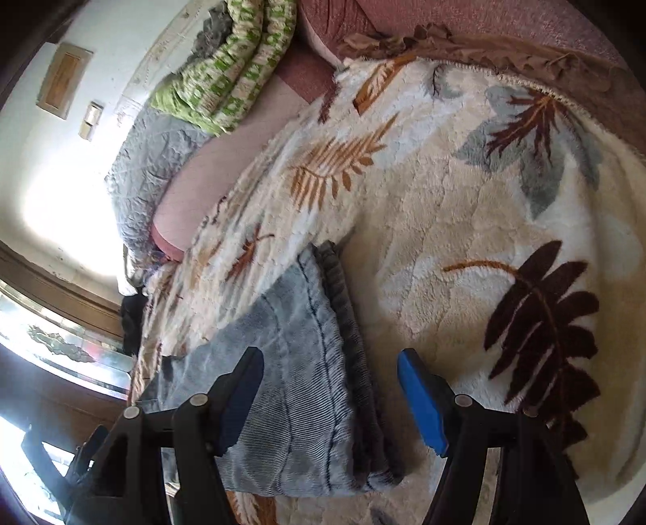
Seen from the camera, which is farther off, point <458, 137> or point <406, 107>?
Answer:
point <406, 107>
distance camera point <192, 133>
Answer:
about 18.7 inches
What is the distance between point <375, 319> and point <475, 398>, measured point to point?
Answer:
about 2.9 inches
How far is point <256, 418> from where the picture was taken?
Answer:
about 6.4 inches
